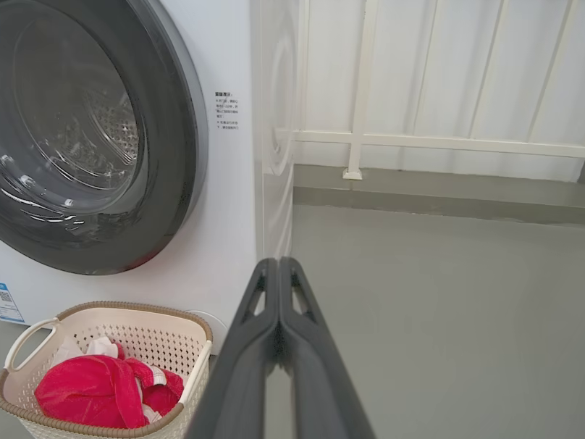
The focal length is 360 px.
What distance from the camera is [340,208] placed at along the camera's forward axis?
136.3cm

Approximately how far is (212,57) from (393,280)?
73.2 cm

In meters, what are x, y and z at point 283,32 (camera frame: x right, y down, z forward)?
(-0.018, -0.324, 0.631)

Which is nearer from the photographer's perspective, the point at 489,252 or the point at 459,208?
the point at 489,252

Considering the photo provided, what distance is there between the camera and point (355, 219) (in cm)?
127.5

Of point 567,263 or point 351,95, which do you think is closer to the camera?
point 567,263

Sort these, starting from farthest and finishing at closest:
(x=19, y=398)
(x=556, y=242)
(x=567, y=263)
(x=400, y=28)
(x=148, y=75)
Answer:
(x=400, y=28), (x=556, y=242), (x=567, y=263), (x=19, y=398), (x=148, y=75)

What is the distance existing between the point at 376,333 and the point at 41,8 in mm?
809

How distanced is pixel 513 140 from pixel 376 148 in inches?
20.26

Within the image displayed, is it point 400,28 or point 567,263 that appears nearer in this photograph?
point 567,263

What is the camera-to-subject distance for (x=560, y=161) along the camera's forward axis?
4.842 ft

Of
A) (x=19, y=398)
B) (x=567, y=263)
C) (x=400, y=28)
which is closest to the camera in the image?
(x=19, y=398)

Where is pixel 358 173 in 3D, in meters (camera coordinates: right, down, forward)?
(0.253, -0.179, 1.425)

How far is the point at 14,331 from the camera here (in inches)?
28.74

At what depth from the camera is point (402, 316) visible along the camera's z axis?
832 mm

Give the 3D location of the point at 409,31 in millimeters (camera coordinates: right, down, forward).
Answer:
(418, -679, 1347)

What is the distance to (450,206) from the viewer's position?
130.6 centimetres

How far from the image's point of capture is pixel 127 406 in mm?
499

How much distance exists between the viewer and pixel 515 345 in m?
0.766

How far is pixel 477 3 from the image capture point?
1278mm

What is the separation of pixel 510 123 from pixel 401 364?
115.0 cm

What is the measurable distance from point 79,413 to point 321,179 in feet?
3.693

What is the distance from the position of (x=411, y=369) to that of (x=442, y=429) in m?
0.127
